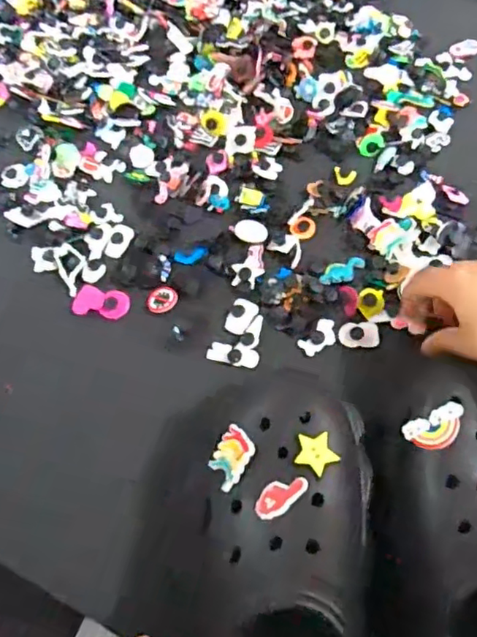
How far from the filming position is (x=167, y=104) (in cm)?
58.6

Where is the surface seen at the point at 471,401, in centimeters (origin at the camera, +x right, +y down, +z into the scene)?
(14.4, 5.0, 34.5)

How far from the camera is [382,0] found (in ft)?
2.051

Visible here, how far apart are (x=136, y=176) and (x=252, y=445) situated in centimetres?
31.3

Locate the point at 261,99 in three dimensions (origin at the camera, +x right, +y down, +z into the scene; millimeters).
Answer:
(24, -224, 564)

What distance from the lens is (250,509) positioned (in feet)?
1.113

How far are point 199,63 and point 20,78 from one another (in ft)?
0.627

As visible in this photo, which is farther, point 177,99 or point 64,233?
point 177,99

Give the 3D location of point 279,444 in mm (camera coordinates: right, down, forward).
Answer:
(26, 75, 354)

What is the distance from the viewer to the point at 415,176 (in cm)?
50.6

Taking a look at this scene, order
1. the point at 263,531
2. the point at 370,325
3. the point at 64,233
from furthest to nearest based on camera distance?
the point at 64,233, the point at 370,325, the point at 263,531

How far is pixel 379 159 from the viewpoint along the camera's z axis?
522mm

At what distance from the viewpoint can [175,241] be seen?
51.6cm

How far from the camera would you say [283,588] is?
30.7 cm

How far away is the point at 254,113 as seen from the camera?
0.558m

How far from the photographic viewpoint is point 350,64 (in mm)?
581

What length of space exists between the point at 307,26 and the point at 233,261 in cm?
30.6

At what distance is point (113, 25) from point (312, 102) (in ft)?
0.820

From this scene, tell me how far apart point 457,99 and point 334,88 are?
12.5 cm

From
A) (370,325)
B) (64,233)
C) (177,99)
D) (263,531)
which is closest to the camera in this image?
(263,531)

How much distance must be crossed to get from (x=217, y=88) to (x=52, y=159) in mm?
179

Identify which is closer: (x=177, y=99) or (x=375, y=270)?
(x=375, y=270)

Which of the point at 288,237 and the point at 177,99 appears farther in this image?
the point at 177,99
